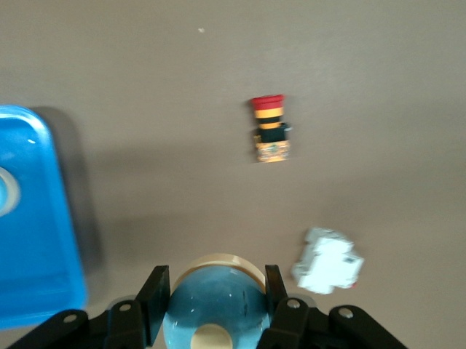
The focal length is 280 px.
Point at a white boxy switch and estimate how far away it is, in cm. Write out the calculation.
Location: (328, 261)
Edge pixels: (316, 293), (341, 233)
Size in the image = √((341 - 316)² + (293 - 233)²) = 65 px
Real size ≈ 8.5 cm
Distance = focal length · real size / size in the image = 280 · 8.5 / 65 = 36.6 cm
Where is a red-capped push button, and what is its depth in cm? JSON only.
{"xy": [269, 130], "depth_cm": 32.7}
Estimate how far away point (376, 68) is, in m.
0.35
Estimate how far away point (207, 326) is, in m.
0.13
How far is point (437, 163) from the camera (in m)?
0.38
